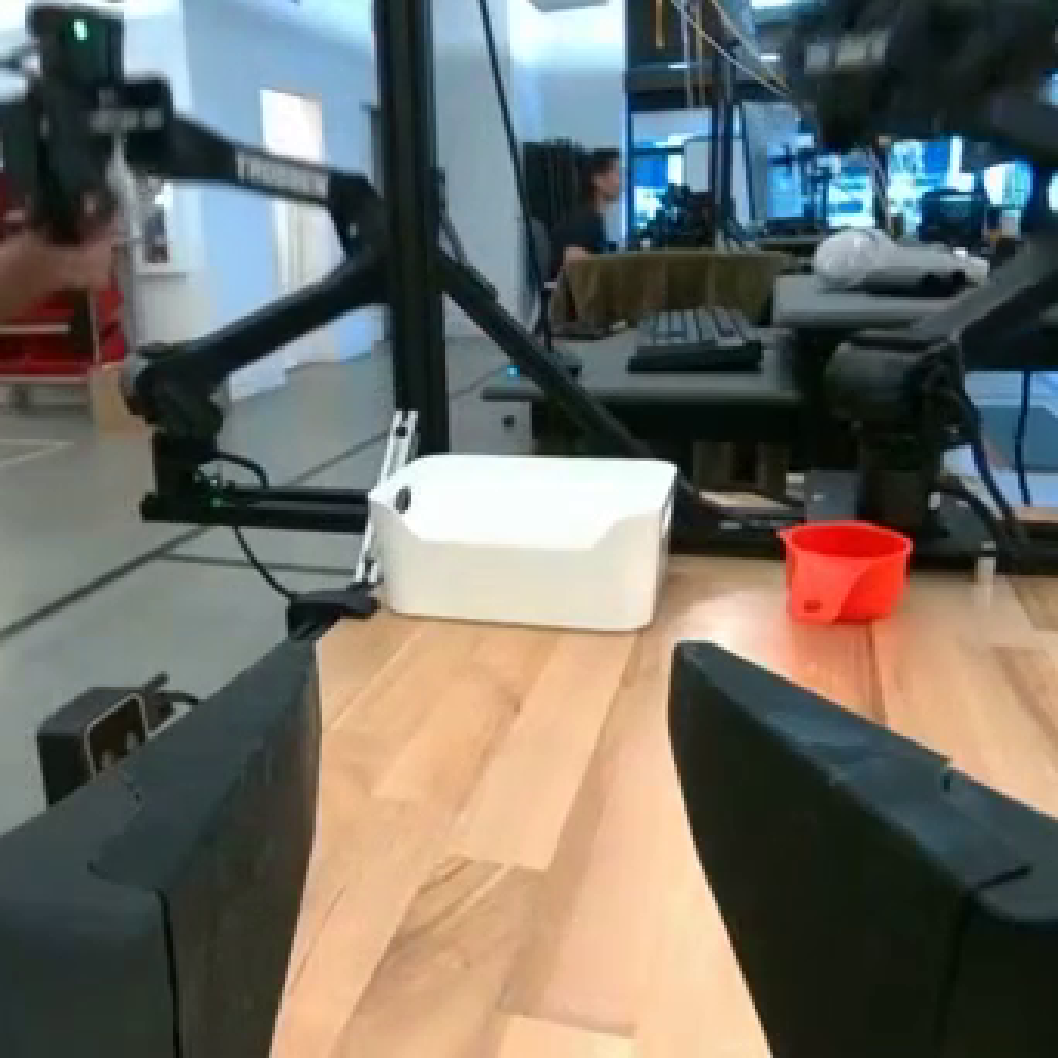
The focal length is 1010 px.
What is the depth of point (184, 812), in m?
0.067
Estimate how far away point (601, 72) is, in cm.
480.8
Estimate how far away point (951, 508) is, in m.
0.747
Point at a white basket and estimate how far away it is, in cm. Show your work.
Location: (527, 552)
Edge pixels: (377, 538), (665, 546)
Apparent size = √((665 - 377)² + (546 - 538)²) = 288 px
Real size ≈ 18.5 cm
Depth = focal length × real size / apparent size = 1010 × 18.5 / 288 = 64.9 cm
